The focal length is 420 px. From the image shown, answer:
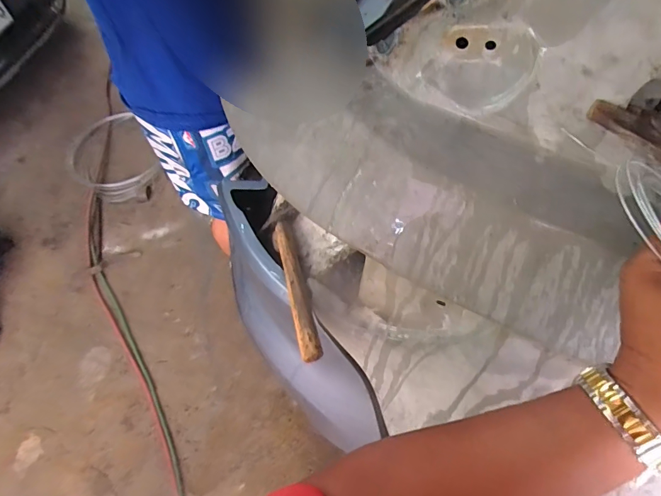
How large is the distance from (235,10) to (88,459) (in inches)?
52.98

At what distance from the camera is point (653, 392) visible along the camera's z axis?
0.818 feet

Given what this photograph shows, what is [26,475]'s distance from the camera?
130.1 cm

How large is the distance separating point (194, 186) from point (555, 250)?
2.842 feet

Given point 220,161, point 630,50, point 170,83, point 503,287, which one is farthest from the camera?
point 220,161

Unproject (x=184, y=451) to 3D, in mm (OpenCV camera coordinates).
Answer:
(-450, 629, 1308)

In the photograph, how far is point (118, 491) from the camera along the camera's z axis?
1295 millimetres

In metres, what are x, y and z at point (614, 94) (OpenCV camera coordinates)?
(0.201, -0.109, 0.299)

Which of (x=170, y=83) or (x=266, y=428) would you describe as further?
(x=266, y=428)

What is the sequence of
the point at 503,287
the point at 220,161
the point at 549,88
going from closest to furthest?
the point at 549,88 < the point at 503,287 < the point at 220,161

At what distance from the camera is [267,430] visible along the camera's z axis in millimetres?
1350

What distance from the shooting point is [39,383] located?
1366 mm

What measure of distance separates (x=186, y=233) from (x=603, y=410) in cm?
162.1

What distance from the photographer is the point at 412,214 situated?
14.77 inches

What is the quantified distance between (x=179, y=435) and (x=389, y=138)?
1300 millimetres

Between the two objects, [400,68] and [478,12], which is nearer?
[478,12]

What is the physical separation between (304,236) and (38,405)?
4.124ft

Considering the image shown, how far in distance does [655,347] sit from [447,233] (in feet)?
0.540

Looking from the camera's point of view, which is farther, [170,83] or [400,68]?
[170,83]

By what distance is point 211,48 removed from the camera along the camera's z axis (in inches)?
33.68

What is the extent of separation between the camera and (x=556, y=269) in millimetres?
343

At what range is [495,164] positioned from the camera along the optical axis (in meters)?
0.340

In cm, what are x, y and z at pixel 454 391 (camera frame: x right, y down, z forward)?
(14.6, 16.8, 49.8)
